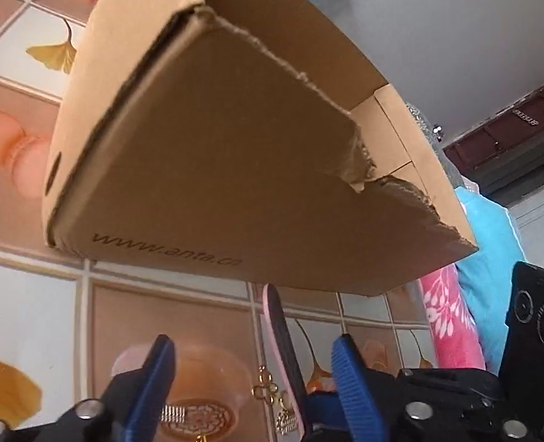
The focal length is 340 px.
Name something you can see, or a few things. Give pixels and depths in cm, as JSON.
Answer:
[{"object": "earrings", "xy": [278, 404], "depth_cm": 16.9}]

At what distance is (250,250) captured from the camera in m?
0.159

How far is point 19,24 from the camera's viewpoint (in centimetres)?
15.4

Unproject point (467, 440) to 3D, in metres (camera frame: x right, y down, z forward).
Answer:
(0.049, 0.051, 0.061)

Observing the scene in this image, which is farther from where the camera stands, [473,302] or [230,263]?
[473,302]

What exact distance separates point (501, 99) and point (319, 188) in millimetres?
3231

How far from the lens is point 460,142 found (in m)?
2.701

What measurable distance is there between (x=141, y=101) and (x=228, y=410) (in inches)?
5.48

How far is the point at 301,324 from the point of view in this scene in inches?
8.54

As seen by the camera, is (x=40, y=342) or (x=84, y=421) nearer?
(x=84, y=421)

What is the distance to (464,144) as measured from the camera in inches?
103.71

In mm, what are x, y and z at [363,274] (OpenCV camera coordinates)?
(66, 38, 238)

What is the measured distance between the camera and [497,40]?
1.889 m

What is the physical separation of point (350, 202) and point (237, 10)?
216 millimetres

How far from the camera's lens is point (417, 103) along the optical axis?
7.993 ft

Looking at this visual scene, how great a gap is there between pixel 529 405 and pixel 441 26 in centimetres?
243.1

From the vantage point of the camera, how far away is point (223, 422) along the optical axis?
5.50 inches

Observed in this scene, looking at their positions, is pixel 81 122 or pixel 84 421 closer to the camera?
pixel 84 421
